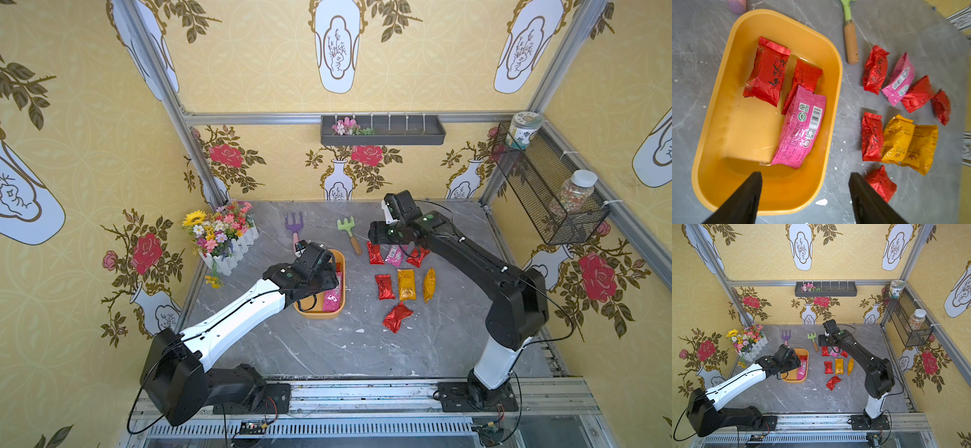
For the fingertips to be even with the storage box located at column 743, row 126, the arm must advance 11.3 cm.
The lateral offset of the storage box located at column 743, row 126 from the gripper fingertips is 10.0 cm left.
